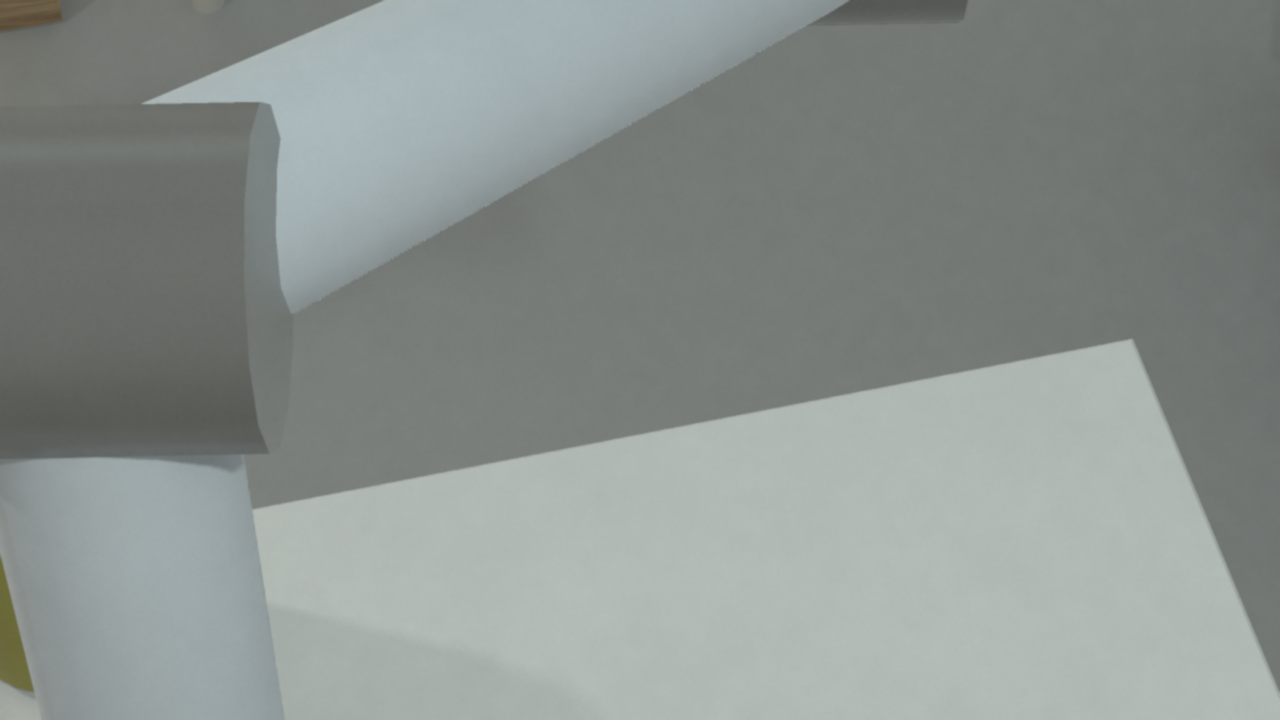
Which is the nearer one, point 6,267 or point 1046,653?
point 6,267

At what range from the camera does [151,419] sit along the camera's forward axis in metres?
0.48

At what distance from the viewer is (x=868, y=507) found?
1158mm

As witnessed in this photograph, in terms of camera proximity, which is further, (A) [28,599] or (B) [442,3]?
(B) [442,3]

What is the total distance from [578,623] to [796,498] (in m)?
0.11

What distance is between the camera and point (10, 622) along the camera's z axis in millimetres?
1057

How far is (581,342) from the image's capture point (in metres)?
2.15

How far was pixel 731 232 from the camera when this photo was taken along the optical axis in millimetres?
2210

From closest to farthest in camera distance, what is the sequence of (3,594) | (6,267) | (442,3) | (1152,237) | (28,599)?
(6,267), (28,599), (442,3), (3,594), (1152,237)

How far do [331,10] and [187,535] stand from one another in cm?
187.8

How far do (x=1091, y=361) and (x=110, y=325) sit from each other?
2.585 ft

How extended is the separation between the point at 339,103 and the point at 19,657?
0.60m

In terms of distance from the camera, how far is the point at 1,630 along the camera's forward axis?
1.06 metres

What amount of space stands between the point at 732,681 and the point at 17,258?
67.1cm

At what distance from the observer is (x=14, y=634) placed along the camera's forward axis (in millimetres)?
1065

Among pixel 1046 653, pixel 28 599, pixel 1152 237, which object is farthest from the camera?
pixel 1152 237

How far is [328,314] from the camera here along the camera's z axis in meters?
2.17

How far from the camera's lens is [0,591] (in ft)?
3.40

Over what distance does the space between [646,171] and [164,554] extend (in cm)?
174.0

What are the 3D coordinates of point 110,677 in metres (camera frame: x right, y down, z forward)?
(-0.108, 0.065, 0.542)

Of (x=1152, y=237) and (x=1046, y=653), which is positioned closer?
(x=1046, y=653)

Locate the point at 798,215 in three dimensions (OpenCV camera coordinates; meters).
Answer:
(0.132, -0.121, 2.219)

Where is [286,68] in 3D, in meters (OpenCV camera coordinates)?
(-0.072, -0.060, 0.544)
